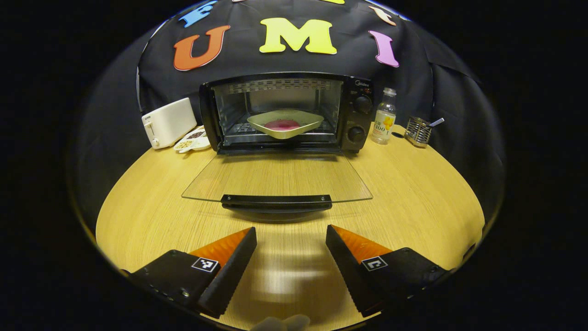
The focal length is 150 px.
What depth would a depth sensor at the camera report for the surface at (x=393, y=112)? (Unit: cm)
30.6 centimetres
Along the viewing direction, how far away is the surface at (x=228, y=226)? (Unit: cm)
17.9 centimetres
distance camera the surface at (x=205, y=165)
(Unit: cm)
30.3 centimetres
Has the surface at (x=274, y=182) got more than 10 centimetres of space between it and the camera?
Yes
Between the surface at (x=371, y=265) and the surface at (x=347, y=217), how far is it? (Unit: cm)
13.1 centimetres
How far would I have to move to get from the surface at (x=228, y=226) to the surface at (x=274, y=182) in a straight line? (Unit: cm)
11.8 centimetres
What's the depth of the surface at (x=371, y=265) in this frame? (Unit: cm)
6.1 centimetres
